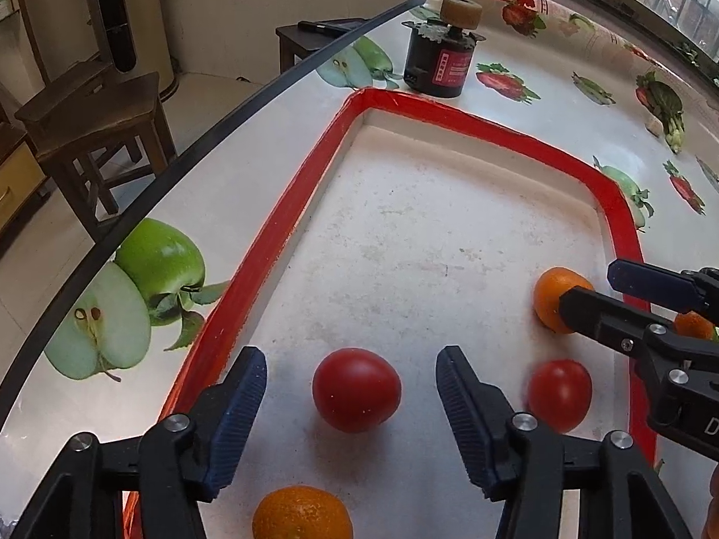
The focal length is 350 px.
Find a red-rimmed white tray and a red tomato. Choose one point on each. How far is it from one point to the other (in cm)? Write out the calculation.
Red-rimmed white tray: at (276, 242), depth ~ 15.6 cm
Red tomato: at (357, 389), depth ~ 11.4 cm
Gap in the image plane ~ 6.3 cm
Depth gap = 15.6 - 11.4 = 4.2 cm
Total distance = sqrt(gap in the image plane**2 + depth gap**2) = sqrt(6.3**2 + 4.2**2) = 7.6 cm
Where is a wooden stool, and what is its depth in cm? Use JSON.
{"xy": [94, 116], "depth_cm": 70.9}
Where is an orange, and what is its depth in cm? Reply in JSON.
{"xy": [303, 529], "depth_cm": 8.4}
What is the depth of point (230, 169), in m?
0.181
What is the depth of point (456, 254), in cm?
18.2
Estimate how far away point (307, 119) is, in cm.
21.6
